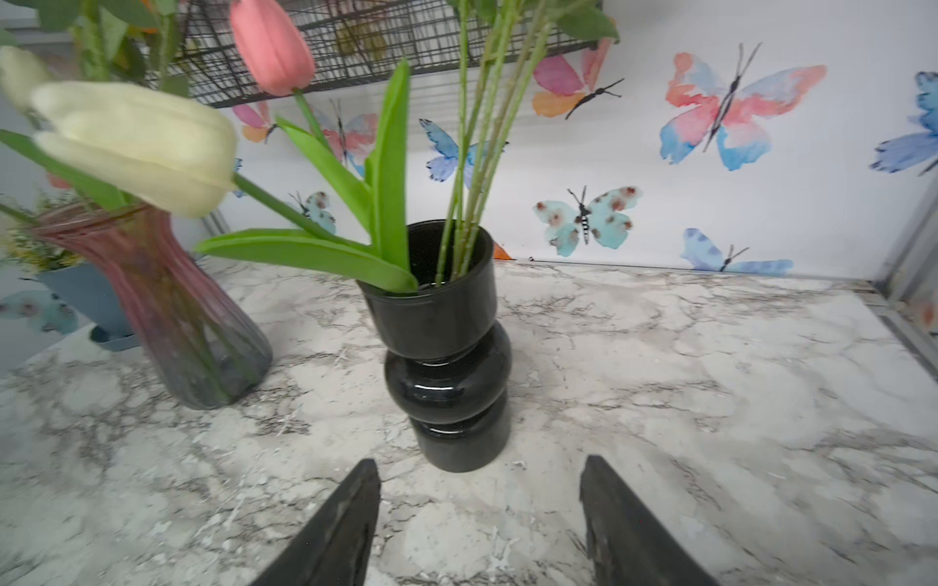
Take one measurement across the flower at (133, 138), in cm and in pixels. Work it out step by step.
Real size ≈ 2.8 cm
Edges: (117, 187), (151, 90)
Size in pixels = sqrt((151 - 117)^2 + (187 - 90)^2) = 103 px
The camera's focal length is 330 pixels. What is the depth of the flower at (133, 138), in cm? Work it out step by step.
Depth = focal length * real size / size in pixels = 330 * 2.8 / 103 = 9.0 cm
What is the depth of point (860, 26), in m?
0.317
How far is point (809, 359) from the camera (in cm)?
32.4
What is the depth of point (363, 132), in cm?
54.6
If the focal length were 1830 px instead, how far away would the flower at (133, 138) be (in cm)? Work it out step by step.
Depth = focal length * real size / size in pixels = 1830 * 2.8 / 103 = 49.7 cm
